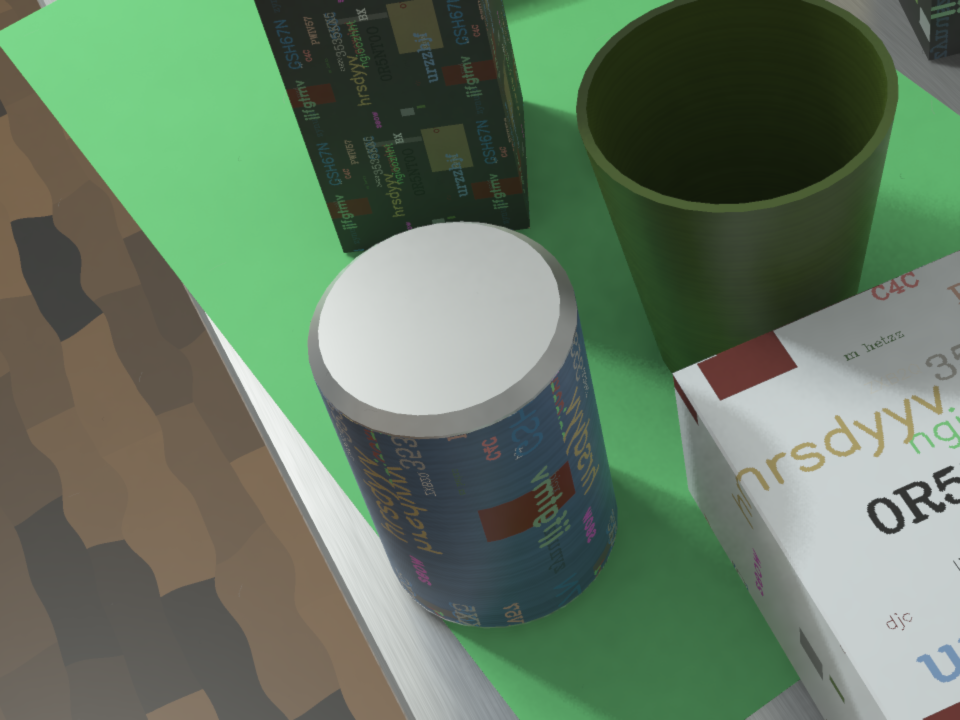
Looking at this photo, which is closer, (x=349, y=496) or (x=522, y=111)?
(x=349, y=496)

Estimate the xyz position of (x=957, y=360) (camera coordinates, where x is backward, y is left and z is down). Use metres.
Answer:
(-0.474, -0.133, 0.000)

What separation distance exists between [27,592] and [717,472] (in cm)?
121.9

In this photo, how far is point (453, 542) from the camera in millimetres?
476

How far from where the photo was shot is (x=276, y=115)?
678mm

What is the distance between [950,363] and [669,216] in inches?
3.49

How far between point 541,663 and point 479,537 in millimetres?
58

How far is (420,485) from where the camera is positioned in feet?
1.494

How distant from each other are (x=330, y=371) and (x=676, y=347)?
0.138m

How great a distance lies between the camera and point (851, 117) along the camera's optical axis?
517mm

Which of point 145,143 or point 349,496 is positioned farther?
point 145,143

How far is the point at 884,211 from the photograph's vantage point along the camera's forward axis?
59.4 centimetres

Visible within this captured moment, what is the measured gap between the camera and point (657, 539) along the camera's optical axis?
52.9 cm

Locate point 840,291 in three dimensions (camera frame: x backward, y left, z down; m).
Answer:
(-0.515, -0.109, -0.021)

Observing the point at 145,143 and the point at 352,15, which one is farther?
the point at 145,143

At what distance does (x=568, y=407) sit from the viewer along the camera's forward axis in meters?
0.456

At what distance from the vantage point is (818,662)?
0.460 metres
